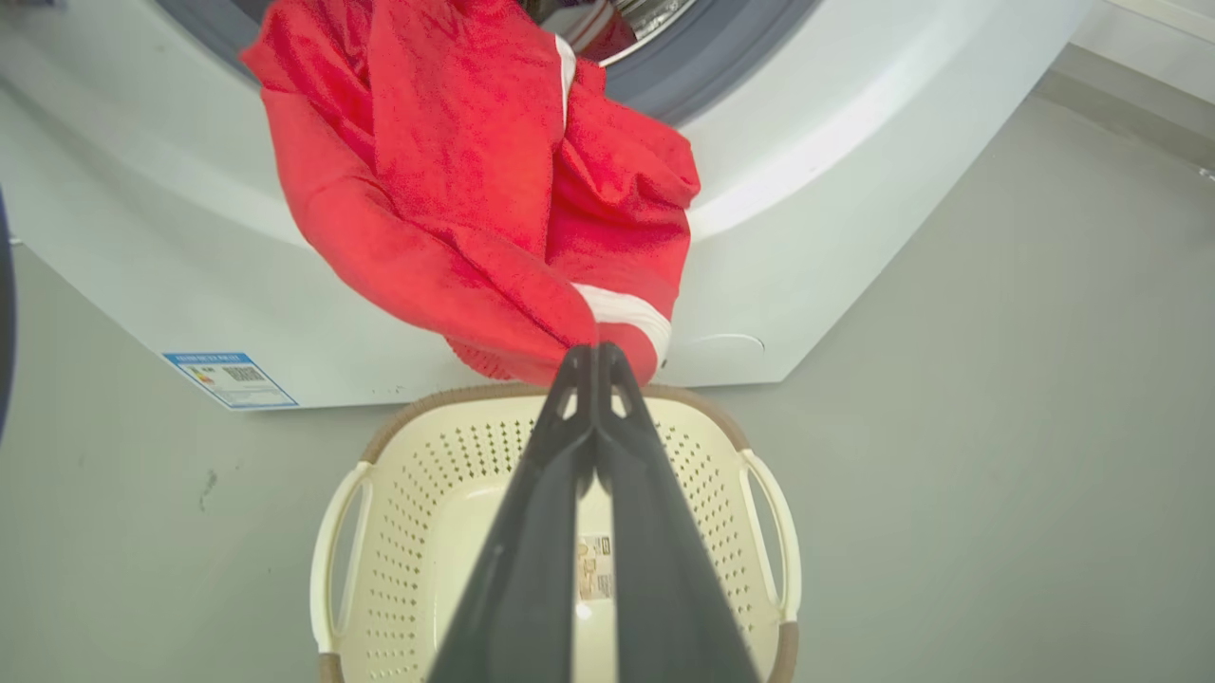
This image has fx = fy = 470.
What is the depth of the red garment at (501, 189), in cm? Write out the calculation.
Actual size ≈ 22.3 cm
Endpoints: (261, 31), (675, 303)
Size in the image = √((675 - 261)² + (303 - 31)²) = 495 px
Distance = focal length · actual size / size in the image = 470 · 22.3 / 495 = 21.2 cm
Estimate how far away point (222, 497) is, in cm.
46.5
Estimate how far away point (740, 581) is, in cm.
34.9
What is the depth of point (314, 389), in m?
0.459
